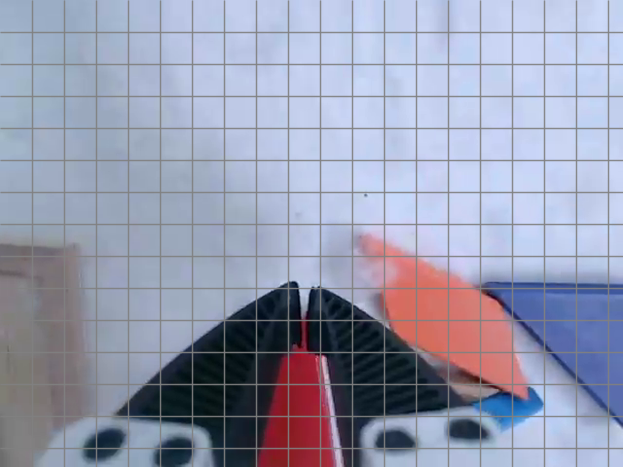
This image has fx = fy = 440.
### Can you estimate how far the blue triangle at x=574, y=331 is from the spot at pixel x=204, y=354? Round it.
around 11 centimetres

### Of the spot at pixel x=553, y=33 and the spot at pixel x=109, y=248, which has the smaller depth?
the spot at pixel x=553, y=33

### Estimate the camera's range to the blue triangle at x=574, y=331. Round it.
around 14 centimetres

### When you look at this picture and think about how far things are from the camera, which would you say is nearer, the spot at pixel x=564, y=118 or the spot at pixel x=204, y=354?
the spot at pixel x=204, y=354

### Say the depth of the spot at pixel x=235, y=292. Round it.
around 15 centimetres

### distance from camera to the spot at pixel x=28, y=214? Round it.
around 15 centimetres

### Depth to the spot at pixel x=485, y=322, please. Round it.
around 14 centimetres

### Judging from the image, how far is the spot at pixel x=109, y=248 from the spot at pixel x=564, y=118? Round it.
around 15 centimetres

